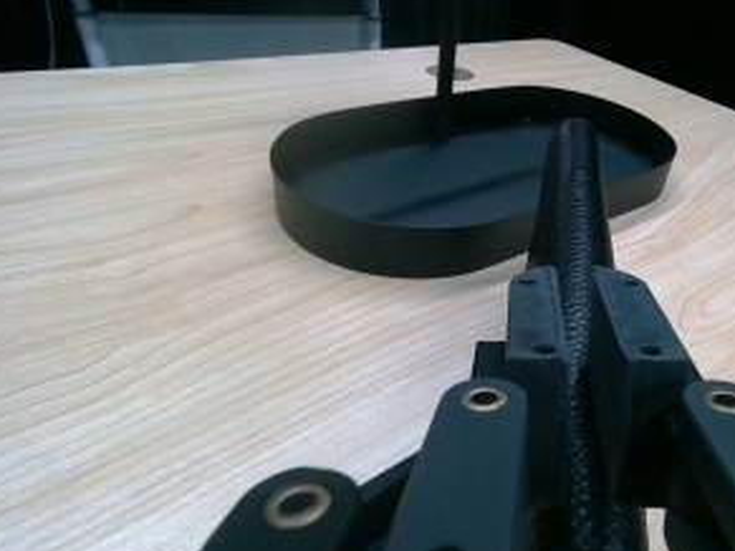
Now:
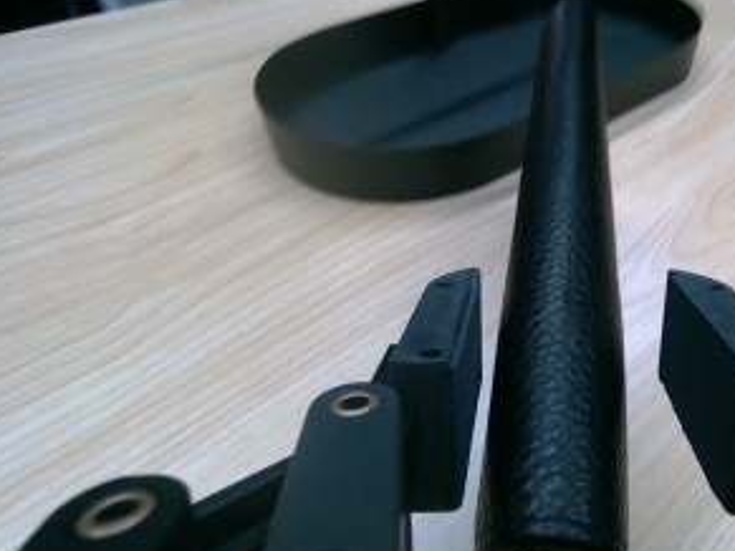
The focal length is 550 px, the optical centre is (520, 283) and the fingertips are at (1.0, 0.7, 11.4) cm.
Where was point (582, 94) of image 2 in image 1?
[592, 199]
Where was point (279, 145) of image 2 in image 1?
[283, 209]
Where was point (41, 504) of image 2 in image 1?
out of view
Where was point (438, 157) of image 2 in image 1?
[436, 239]
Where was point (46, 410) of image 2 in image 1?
[15, 449]
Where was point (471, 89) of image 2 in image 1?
[466, 181]
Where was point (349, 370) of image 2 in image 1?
[343, 432]
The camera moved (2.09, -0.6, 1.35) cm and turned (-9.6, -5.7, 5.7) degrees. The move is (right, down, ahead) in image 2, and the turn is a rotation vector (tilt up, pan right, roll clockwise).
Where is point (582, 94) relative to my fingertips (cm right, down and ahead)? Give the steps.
Same point in image 1: (592, 199)
Lens distortion: small
Corrected for the turn = (592, 199) rotated by (9.6, 5.7, -5.7) degrees = (639, 89)
Parallax in x = 639 - 582 = 57 px
Pixels from centre = 639 - 520 = 119 px
Depth = (focal length * move right - pixels from centre * move ahead) / parallax = (550 * 2.09 - 119 * 1.35) / 57 = (1149.5 - 160.65) / 57 = 988.85 / 57 = 17.3 cm
Right of the camera = (x - centre x) * depth / focal length = (582 - 520) * 17.3 / 550 = 2.0 cm
Down from the camera = (y - centre y) * depth / focal length = (94 - 283) * 17.3 / 550 = -5.9 cm
From the fingertips = (right, down, depth) - fingertips = (2.0, -5.9, 17.3) - (1.0, 0.7, 11.4) = (1.0, -6.6, 5.9) cm
Between the fingers? no
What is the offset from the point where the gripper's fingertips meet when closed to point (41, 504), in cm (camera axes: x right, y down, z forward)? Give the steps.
Same point in image 1: out of view, so can't triangulate
Depth by eye ≈ 16.0 cm
Right of the camera ≈ -14.1 cm
Down from the camera ≈ 6.5 cm
From the fingertips = (right, down, depth) - fingertips = (-14.1, 6.5, 16.0) - (1.0, 0.7, 11.4) = (-15.1, 5.8, 4.6) cm
Between the fingers? no
